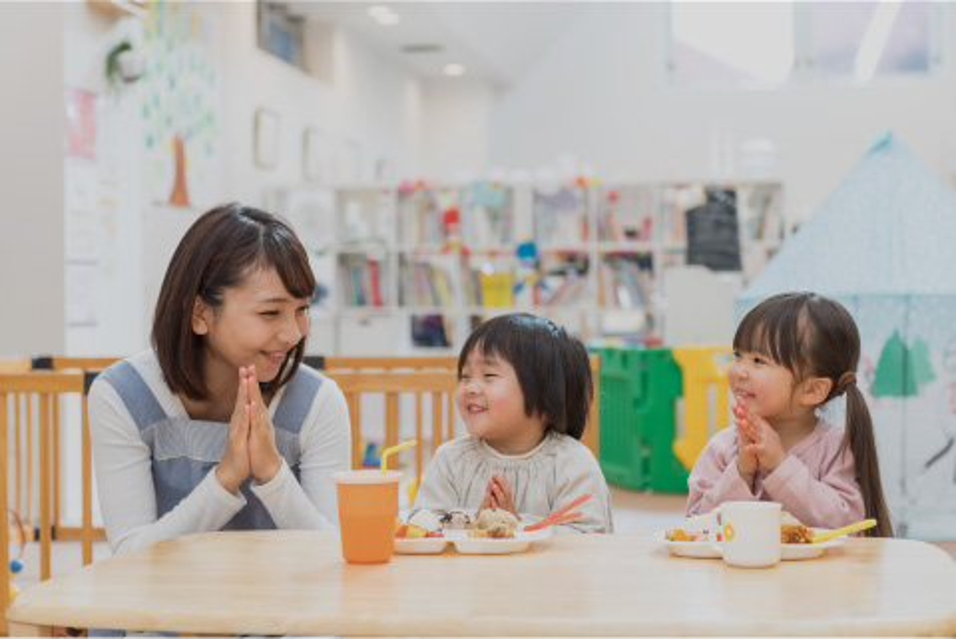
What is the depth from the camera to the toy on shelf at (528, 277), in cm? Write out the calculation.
Opposite edges: (534, 240), (532, 304)
Actual size across the line of sight ≈ 36.2 cm
Apparent size = sqrt((534 - 532)^2 + (304 - 240)^2) = 64 px
Focal length ≈ 1270 px
Distance = focal length * actual size / apparent size = 1270 * 36.2 / 64 = 718.3 cm
